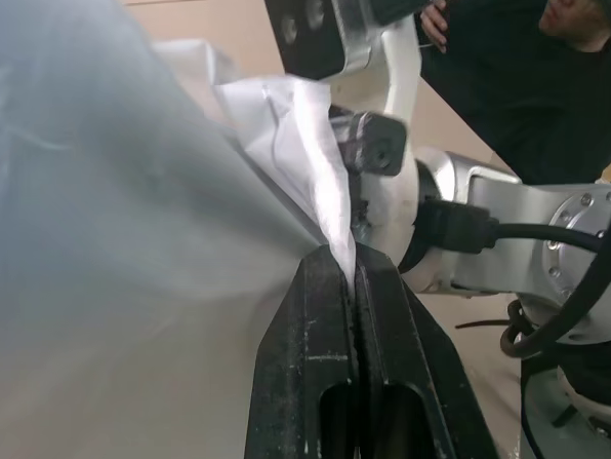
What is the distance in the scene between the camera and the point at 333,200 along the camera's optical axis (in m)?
0.09

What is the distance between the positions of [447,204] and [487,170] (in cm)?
3.9

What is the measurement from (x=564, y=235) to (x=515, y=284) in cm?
2.8

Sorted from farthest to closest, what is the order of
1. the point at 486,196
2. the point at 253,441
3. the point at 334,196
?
the point at 486,196
the point at 334,196
the point at 253,441

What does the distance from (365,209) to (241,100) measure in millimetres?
46

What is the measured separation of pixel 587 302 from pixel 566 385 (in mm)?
131

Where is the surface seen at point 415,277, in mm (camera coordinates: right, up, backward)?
(44, -19, -161)

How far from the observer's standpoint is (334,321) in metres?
0.07

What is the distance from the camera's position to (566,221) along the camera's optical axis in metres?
0.17

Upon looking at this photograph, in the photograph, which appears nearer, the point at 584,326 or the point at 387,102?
the point at 387,102

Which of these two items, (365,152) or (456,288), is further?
(456,288)

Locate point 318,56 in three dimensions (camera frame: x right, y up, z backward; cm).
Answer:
(0.4, 5.3, -12.4)

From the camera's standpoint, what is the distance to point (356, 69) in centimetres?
12.3

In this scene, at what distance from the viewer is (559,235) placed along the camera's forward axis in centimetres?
15.6

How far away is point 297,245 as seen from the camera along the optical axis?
12.6 cm

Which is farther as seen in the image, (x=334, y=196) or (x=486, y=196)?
(x=486, y=196)

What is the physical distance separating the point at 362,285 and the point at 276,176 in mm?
47

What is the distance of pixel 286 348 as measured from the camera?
0.06 meters

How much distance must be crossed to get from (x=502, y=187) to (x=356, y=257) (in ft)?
0.37

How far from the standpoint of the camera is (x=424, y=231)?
145 millimetres

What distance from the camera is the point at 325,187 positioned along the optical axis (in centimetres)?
9.1

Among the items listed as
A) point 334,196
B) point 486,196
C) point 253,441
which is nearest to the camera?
point 253,441

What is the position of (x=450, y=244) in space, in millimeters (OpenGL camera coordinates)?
(51, -5, -143)
